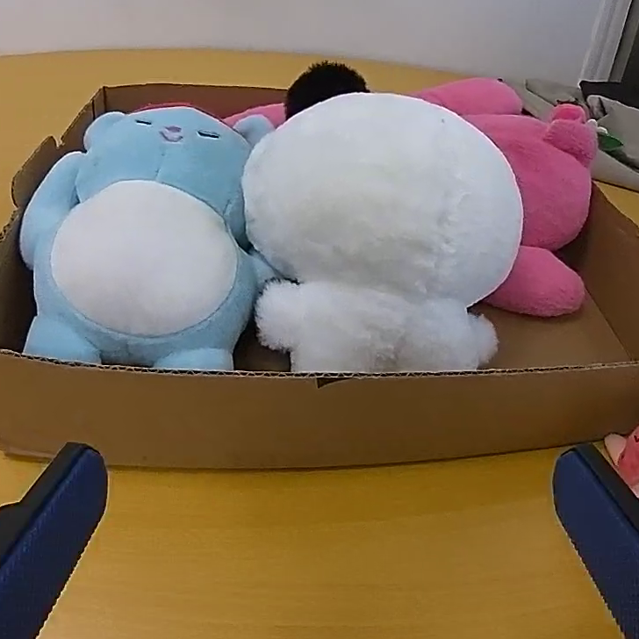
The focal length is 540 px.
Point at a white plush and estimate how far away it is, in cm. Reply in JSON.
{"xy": [383, 229], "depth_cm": 25.4}
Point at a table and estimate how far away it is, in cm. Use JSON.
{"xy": [251, 606], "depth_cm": 21.9}
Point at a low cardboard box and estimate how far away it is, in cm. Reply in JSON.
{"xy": [304, 418], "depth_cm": 24.5}
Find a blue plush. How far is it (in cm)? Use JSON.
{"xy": [141, 247], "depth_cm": 25.9}
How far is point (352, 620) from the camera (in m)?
0.22
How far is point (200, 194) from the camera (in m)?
0.29
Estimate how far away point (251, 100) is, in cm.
47.9
